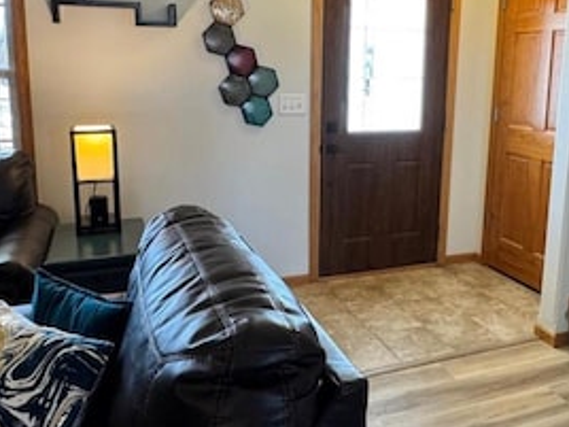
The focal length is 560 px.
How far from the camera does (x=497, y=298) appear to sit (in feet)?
11.3

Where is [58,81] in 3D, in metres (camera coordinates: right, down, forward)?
(-1.16, -0.69, 2.92)

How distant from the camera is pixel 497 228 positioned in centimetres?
379

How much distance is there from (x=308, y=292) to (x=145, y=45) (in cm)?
175

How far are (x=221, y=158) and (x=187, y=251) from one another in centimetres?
202

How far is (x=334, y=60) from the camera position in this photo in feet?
11.1

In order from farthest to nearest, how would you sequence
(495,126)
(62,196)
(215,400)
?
(495,126) → (62,196) → (215,400)

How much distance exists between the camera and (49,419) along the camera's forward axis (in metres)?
1.17

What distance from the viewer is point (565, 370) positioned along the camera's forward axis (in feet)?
8.78

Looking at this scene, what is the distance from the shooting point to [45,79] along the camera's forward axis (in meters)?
2.90

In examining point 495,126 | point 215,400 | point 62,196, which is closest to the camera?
point 215,400

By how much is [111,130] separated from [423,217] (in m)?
2.17

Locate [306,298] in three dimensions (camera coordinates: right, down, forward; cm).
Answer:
(15, 50, 347)

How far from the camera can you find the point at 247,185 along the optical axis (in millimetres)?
3392

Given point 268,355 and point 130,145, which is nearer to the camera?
point 268,355

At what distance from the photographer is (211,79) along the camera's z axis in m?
3.16

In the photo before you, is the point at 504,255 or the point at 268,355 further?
the point at 504,255

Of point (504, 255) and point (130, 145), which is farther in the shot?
point (504, 255)

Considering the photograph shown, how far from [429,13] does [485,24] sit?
41cm

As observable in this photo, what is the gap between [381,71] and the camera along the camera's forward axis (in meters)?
3.52

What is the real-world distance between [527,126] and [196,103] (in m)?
2.02

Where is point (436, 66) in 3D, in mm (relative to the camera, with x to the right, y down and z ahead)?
(1017, -984, 3597)

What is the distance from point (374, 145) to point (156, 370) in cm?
285
